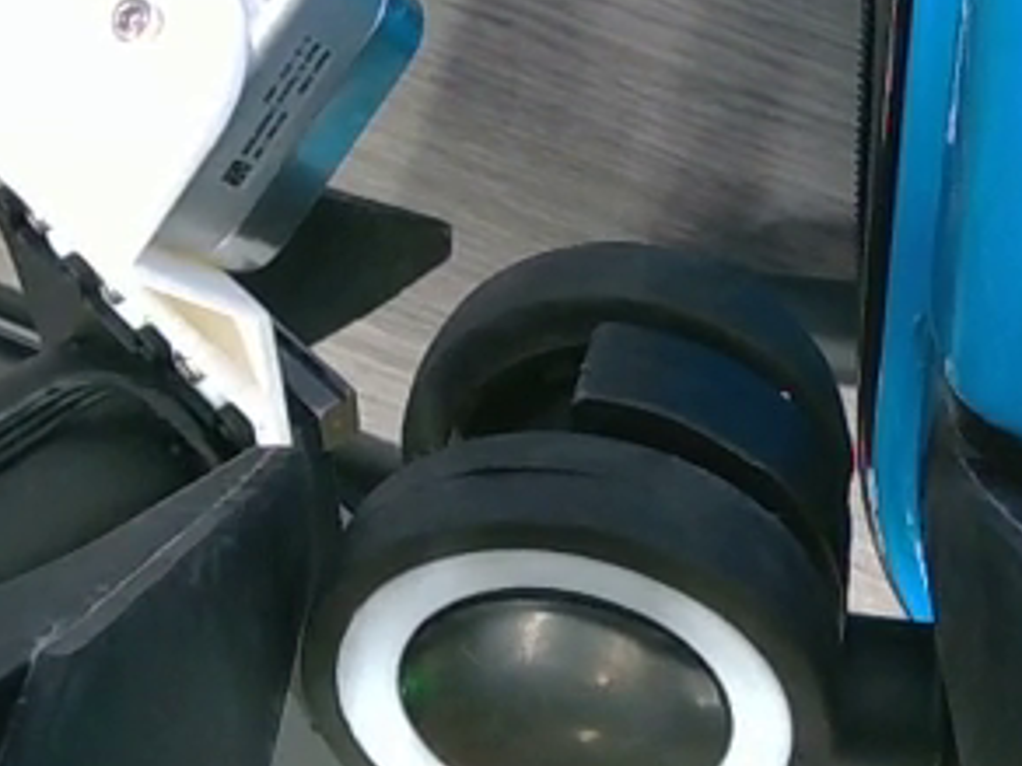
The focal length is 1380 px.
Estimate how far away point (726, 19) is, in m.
0.34
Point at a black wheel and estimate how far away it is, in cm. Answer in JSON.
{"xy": [568, 652], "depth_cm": 13.5}
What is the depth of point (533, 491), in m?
0.13
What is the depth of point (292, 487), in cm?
14.3
